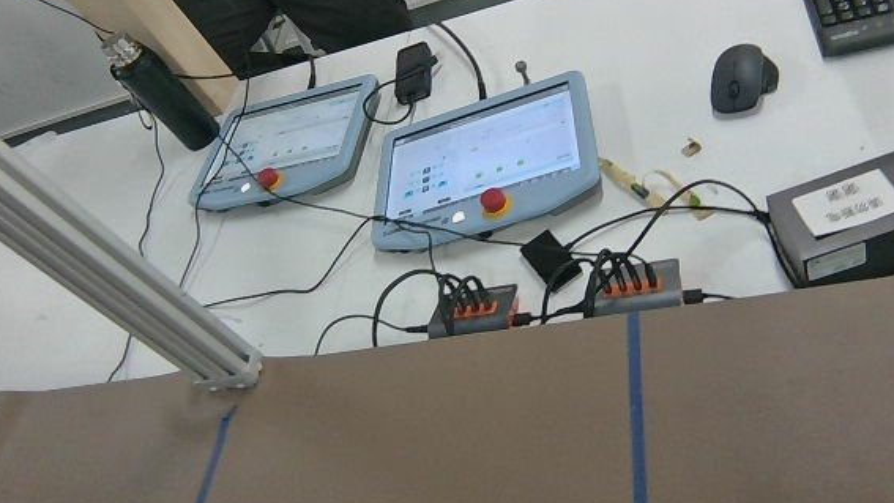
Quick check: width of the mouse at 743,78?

I'd say 7.4 cm.

